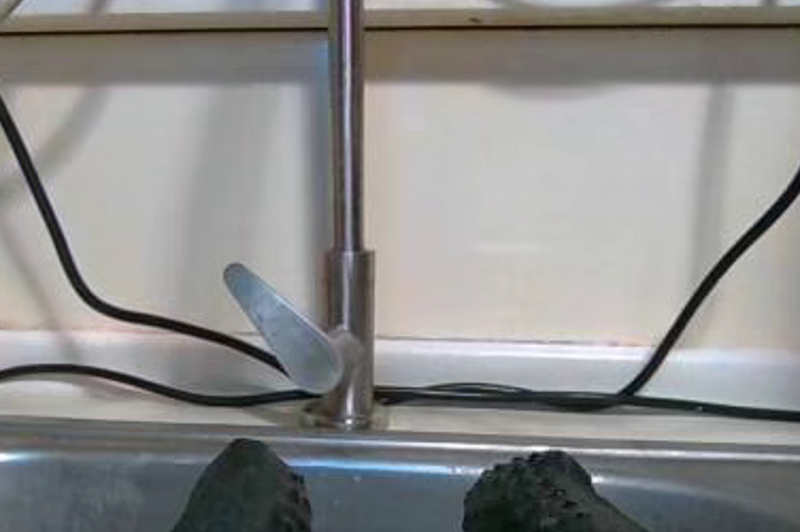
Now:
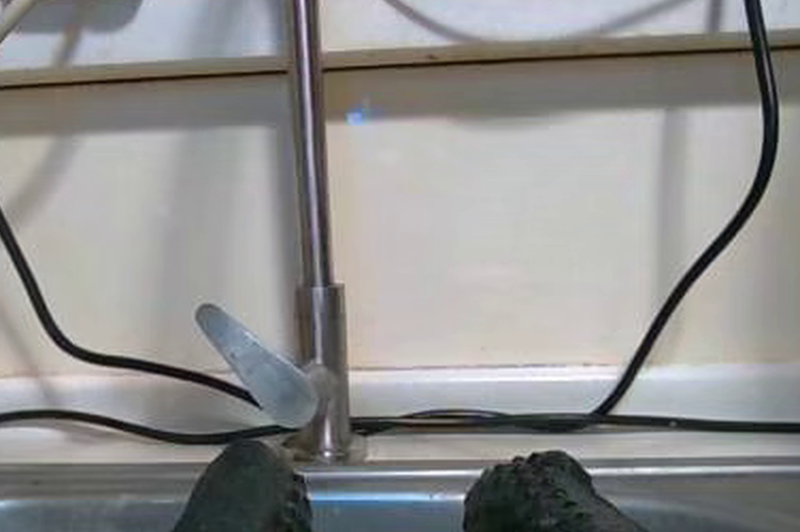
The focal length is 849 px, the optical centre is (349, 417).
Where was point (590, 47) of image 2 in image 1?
[639, 17]
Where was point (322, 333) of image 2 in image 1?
[350, 298]
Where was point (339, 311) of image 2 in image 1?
[368, 278]
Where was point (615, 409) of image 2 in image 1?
[642, 391]
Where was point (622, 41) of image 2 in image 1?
[674, 11]
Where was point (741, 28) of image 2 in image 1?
[798, 2]
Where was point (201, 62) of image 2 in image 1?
[238, 15]
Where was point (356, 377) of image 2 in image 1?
[382, 346]
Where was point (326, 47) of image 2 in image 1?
[368, 4]
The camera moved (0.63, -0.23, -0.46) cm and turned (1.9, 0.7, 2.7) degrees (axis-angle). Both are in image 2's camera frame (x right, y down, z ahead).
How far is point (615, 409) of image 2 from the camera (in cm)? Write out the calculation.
Match in image 1: (642, 391)
Lens distortion: small
With the camera's turn undone = (642, 391) rotated by (-1.9, -0.7, -2.7) degrees = (629, 406)
Parallax in x = 629 - 615 = 14 px
Pixels from centre = 629 - 349 = 280 px
Depth = (focal length × move right - pixels from centre × move ahead) / parallax = (849 × 0.63 - 280 × (-0.46)) / 14 = (534.87 - (-128.8)) / 14 = 663.67 / 14 = 47.4 cm
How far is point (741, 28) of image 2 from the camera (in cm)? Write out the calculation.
Match in image 1: (798, 2)
Lens distortion: small
With the camera's turn undone = (798, 2) rotated by (-1.9, -0.7, -2.7) degrees = (759, 19)
Parallax in x = 759 - 741 = 18 px
Pixels from centre = 759 - 349 = 410 px
Depth = (focal length × move right - pixels from centre × move ahead) / parallax = (849 × 0.63 - 410 × (-0.46)) / 18 = (534.87 - (-188.6)) / 18 = 723.47 / 18 = 40.2 cm
